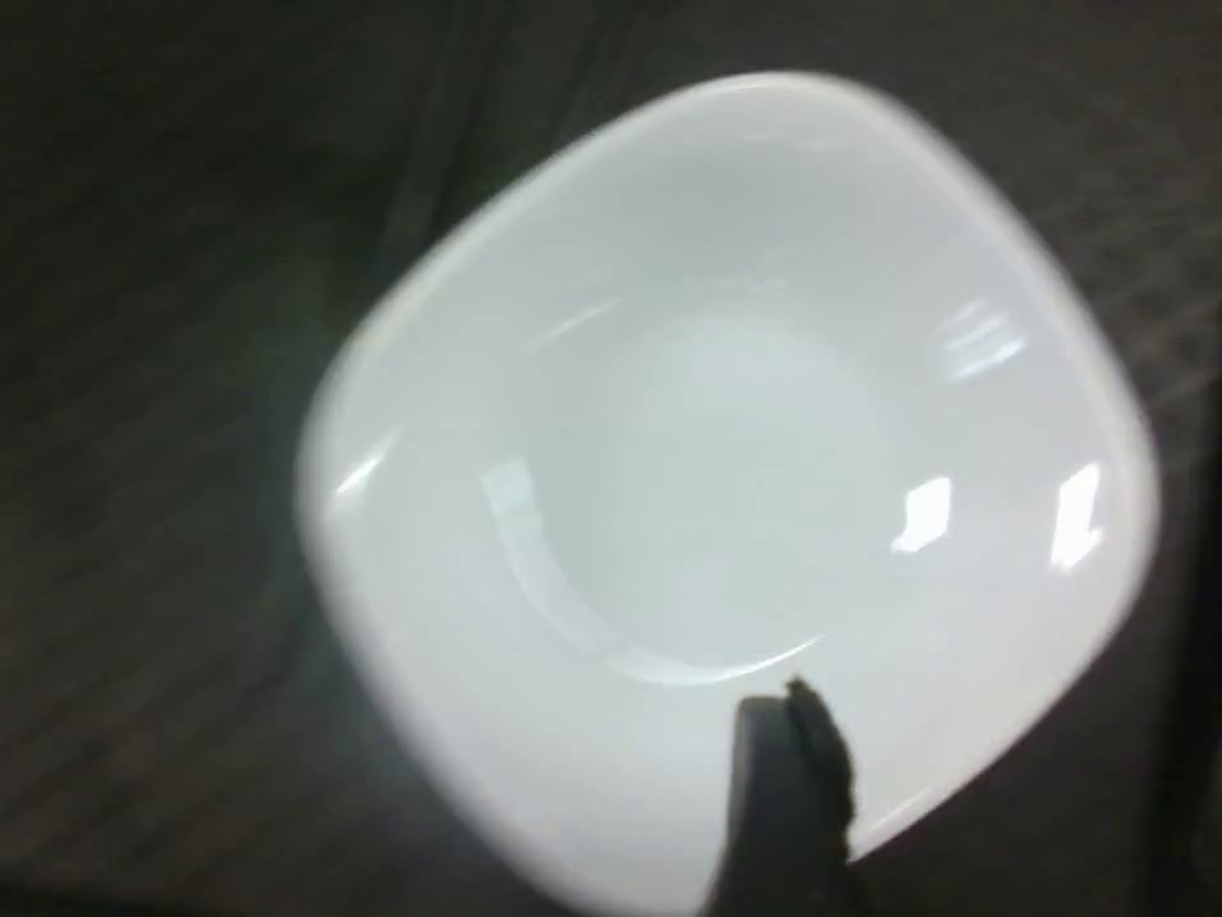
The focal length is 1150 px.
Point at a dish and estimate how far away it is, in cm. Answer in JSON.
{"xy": [727, 483], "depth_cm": 23.4}
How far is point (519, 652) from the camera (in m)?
0.216
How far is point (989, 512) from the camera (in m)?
0.218
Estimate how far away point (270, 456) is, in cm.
24.5
